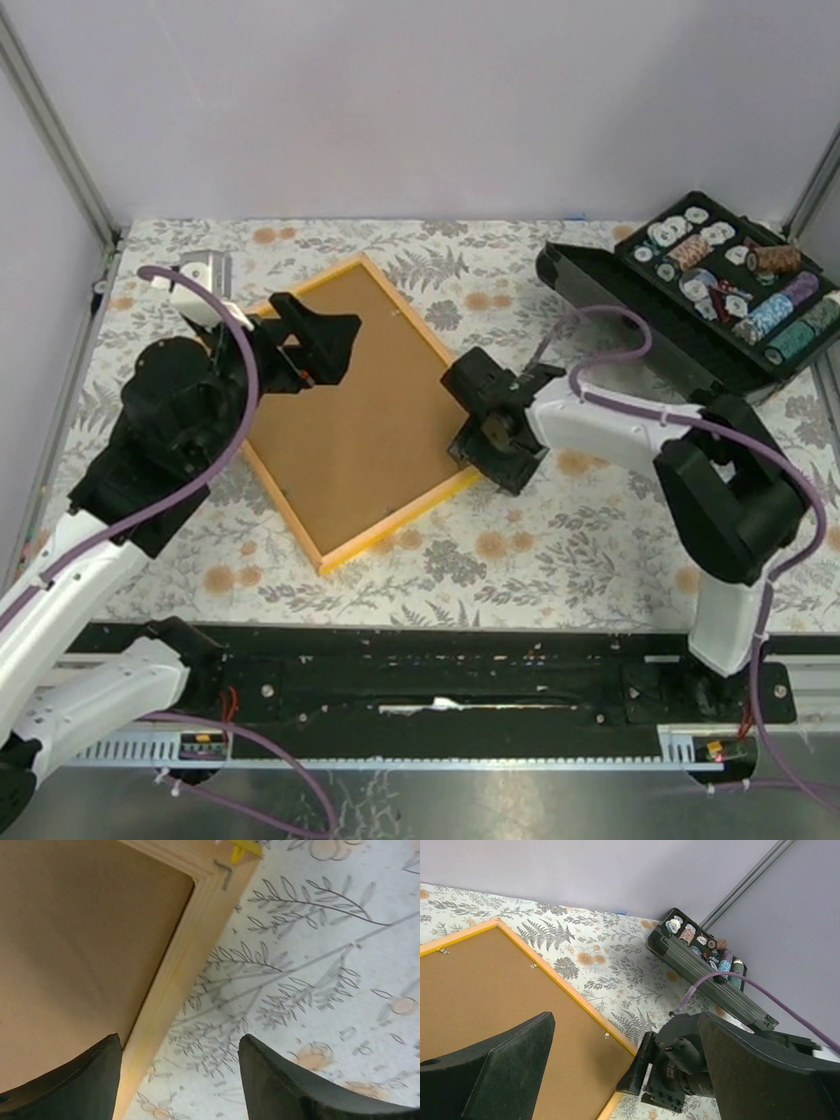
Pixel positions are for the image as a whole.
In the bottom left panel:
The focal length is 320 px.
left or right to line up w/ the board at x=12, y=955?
Left.
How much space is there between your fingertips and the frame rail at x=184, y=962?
3.7 cm.
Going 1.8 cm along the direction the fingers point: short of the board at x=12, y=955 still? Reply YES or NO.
YES.
